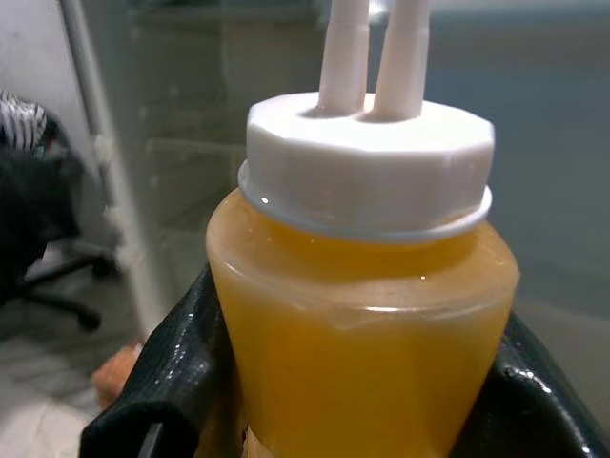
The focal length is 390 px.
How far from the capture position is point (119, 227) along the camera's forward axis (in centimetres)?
69.8

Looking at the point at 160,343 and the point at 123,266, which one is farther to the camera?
the point at 123,266

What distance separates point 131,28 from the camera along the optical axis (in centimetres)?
63.7

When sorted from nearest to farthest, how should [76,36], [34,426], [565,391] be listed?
[565,391], [76,36], [34,426]

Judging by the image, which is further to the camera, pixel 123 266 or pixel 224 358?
pixel 123 266

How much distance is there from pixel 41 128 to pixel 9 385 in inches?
28.59

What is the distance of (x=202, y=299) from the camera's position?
64 mm

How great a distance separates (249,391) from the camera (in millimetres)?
64

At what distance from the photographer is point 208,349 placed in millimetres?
58

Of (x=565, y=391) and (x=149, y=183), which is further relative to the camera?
(x=149, y=183)

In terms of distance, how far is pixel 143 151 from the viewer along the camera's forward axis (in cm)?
70.6

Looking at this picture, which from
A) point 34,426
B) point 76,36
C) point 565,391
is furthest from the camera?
point 34,426

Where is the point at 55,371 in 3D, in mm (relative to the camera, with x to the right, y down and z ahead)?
(-674, 399, 1027)

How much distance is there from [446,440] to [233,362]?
36 mm

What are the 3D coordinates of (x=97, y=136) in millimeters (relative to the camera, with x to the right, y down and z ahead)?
(-344, -145, 632)

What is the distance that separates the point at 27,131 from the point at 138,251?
685mm

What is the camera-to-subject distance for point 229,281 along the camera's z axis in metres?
0.062

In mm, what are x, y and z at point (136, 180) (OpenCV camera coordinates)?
(-311, -81, 705)

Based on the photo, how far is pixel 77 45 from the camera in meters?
0.578

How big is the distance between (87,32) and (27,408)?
2.925ft

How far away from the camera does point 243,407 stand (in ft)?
0.215

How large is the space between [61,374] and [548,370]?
1247 millimetres

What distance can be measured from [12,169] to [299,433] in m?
1.139
